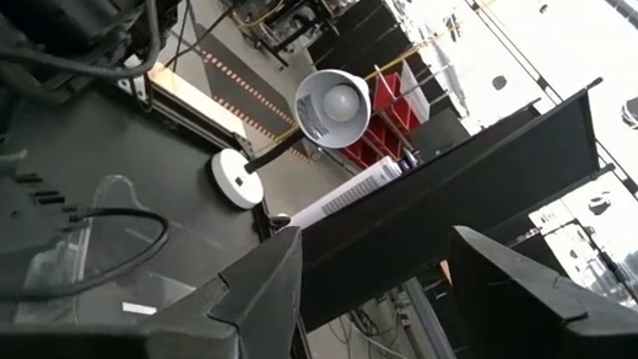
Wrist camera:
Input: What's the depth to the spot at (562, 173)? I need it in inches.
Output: 60.1in
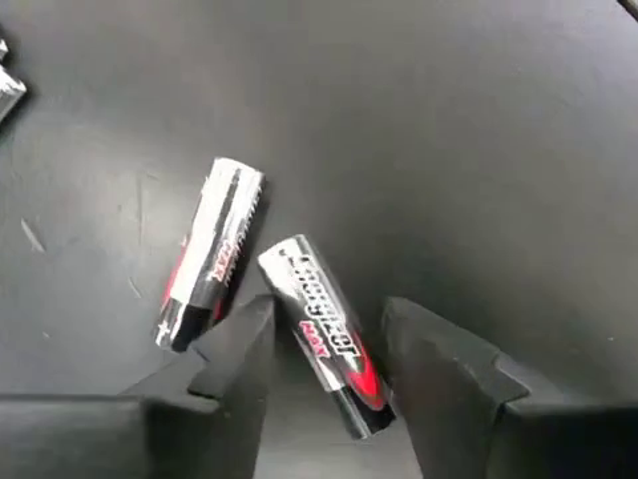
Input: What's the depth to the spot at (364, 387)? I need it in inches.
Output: 4.2in
